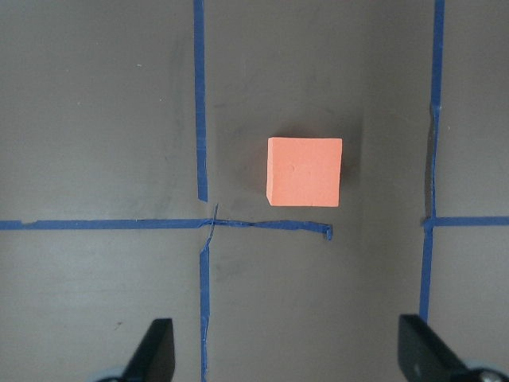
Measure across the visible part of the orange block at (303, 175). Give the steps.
Physical size ≈ 5.8 cm
Edge pixels: (303, 205), (304, 138)
Size in pixels = √((304 - 303)² + (205 - 138)²) = 67 px
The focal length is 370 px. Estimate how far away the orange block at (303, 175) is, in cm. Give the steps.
Depth = focal length × physical size / size in pixels = 370 × 5.8 / 67 = 32.0 cm
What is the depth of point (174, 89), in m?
0.37
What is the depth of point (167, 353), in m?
0.14
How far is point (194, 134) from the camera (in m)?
0.37
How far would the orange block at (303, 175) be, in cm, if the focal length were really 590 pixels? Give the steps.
Depth = focal length × physical size / size in pixels = 590 × 5.8 / 67 = 51.1 cm
